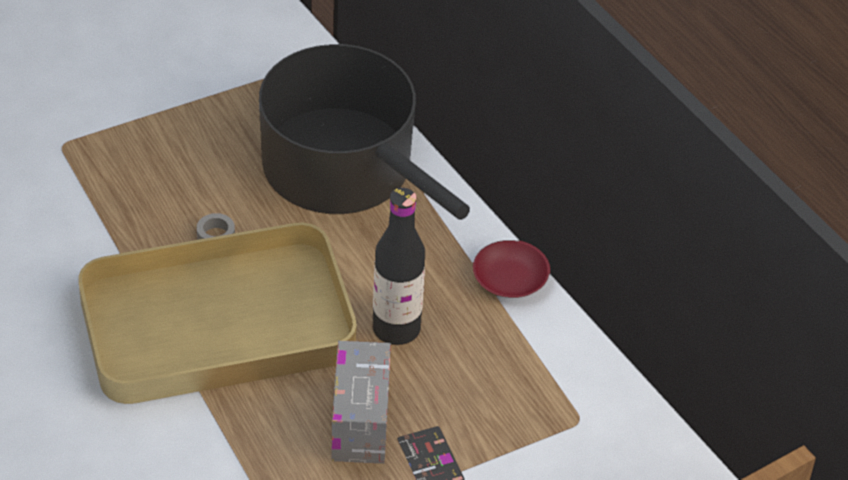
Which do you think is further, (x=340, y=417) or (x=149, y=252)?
(x=149, y=252)

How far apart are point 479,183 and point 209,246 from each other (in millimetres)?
726

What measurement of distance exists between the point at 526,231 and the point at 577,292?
131 millimetres

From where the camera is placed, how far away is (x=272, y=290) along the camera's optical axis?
2855 mm

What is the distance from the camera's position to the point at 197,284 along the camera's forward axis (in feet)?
9.373

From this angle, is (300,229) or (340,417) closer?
(340,417)

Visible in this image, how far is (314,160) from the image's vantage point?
9.447ft

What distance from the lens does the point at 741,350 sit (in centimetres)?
302.5

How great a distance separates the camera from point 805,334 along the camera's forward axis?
2.875 m

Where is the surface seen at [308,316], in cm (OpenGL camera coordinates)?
(-14.2, -9.4, -282.9)

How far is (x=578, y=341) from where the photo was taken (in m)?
2.826

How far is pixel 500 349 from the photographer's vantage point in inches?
110.64

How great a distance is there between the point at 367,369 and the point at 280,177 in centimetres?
36.8

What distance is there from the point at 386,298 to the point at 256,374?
180mm

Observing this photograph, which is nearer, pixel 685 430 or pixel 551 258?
pixel 685 430

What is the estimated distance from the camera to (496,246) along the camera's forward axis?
9.524 ft

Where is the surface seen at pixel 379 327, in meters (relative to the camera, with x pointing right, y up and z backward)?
(-0.054, -0.106, -2.797)
